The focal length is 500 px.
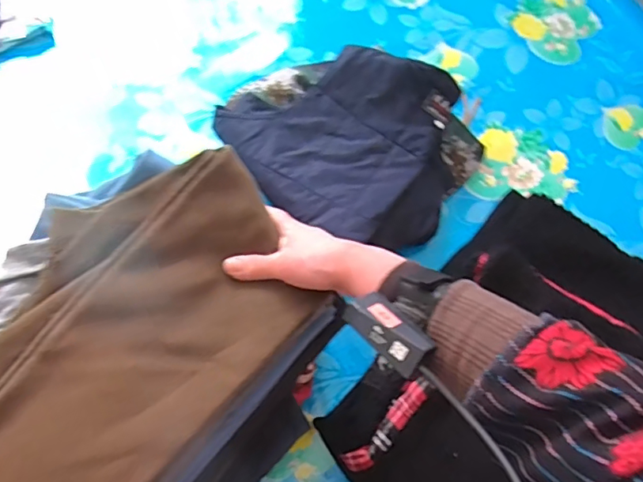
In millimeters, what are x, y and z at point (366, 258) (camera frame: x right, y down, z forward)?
(39, 16, 437)

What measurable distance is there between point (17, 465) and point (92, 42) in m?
0.723

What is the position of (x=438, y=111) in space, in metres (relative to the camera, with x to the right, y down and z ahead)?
(0.175, -0.193, 0.747)

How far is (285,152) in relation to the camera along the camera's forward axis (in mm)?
690

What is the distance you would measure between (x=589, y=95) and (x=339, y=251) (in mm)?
714

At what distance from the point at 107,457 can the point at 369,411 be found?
1.069ft

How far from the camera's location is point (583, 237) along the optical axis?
74.3 centimetres

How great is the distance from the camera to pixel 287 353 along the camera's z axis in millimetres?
484

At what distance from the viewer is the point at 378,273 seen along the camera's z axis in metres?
0.428

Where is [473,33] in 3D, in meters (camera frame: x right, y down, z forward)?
(0.289, -0.395, 0.950)

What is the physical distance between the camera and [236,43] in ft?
2.912

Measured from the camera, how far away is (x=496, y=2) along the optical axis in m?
0.972

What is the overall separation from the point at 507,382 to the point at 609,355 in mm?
64

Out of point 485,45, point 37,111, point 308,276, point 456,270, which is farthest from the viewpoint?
point 485,45

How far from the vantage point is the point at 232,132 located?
2.300 ft

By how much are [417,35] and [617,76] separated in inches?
14.87

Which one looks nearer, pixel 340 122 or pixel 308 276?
pixel 308 276

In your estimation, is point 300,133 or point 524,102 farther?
point 524,102

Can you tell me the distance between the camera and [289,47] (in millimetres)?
903

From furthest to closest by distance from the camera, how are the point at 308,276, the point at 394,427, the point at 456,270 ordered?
the point at 456,270, the point at 394,427, the point at 308,276

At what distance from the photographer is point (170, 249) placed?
0.456 m

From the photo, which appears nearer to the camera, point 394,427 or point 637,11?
point 394,427

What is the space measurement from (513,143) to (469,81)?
139mm
